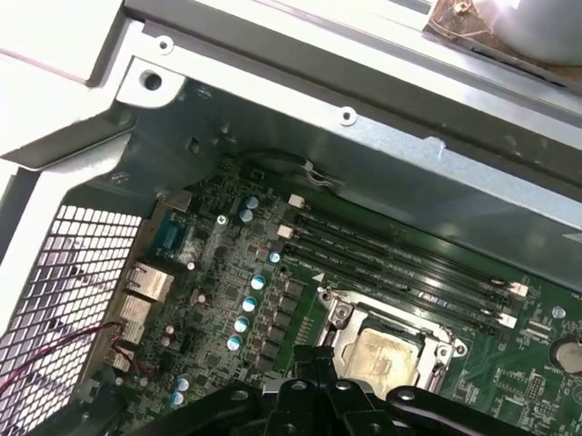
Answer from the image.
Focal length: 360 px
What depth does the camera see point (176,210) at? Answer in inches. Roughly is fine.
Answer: 9 inches
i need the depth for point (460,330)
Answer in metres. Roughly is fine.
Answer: 0.23 metres
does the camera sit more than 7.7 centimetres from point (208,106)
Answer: yep
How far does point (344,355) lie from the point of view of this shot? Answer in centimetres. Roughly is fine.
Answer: 23 centimetres
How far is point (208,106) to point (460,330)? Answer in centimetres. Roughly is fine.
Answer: 21 centimetres
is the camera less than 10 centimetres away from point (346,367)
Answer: nope
